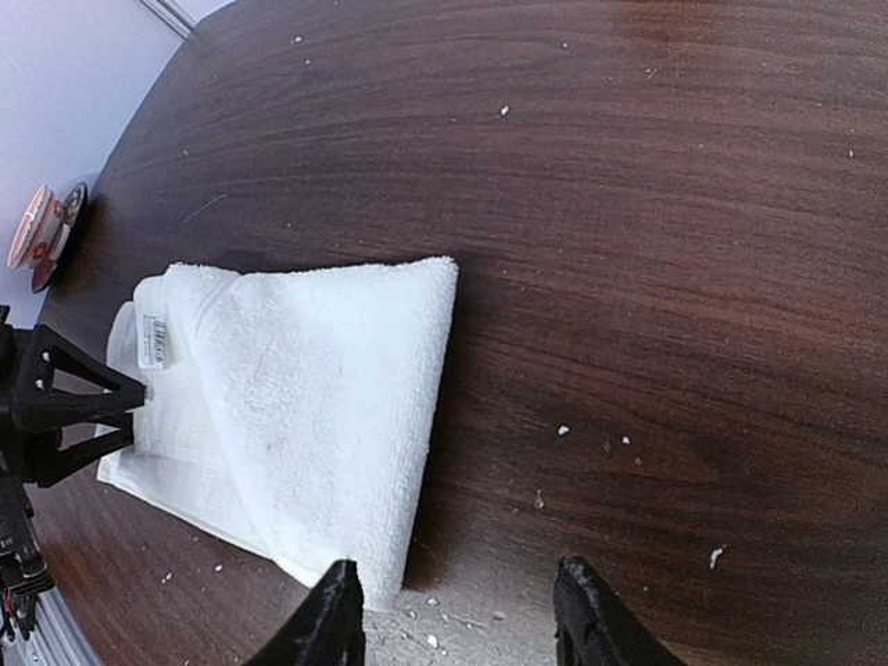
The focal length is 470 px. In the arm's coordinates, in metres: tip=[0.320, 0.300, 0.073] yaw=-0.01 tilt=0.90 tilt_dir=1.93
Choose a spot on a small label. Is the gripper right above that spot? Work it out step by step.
Small label: pixel (149, 326)
Going straight down, the gripper lands at: (534, 558)
Gap right in the picture ≈ -0.196 m
Gap up in the picture ≈ 0.108 m
Picture right, in the arm's axes = (cos(yaw), sin(yaw)) = (cos(-0.01), sin(-0.01)) = (1.000, -0.010)
Picture up, in the arm's axes = (-sin(yaw), cos(yaw)) = (0.010, 1.000)
Move = gap right × picture right + gap up × picture up = -0.196 × (1.000, -0.010) + 0.108 × (0.010, 1.000) = (-0.195, 0.110) m
New position = tip + move = (0.320, 0.300) + (-0.195, 0.110) = (0.125, 0.410) m
Length of the move = √((-0.195)² + 0.110²) = 0.224 m
Lined up (within 0.02 m)? 0.224 ≥ 0.02, so no
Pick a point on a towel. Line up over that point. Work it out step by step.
Towel: pixel (282, 423)
Going straight down, the gripper lands at: (534, 558)
Gap right in the picture ≈ -0.082 m
Gap up in the picture ≈ 0.048 m
Picture right, in the arm's axes = (cos(yaw), sin(yaw)) = (cos(-0.01), sin(-0.01)) = (1.000, -0.010)
Picture up, in the arm's axes = (-sin(yaw), cos(yaw)) = (0.010, 1.000)
Move = gap right × picture right + gap up × picture up = -0.082 × (1.000, -0.010) + 0.048 × (0.010, 1.000) = (-0.082, 0.049) m
New position = tip + move = (0.320, 0.300) + (-0.082, 0.049) = (0.238, 0.349) m
Length of the move = √((-0.082)² + 0.049²) = 0.096 m
Lined up before the move (within 0.02 m)? 0.096 ≥ 0.02, so no
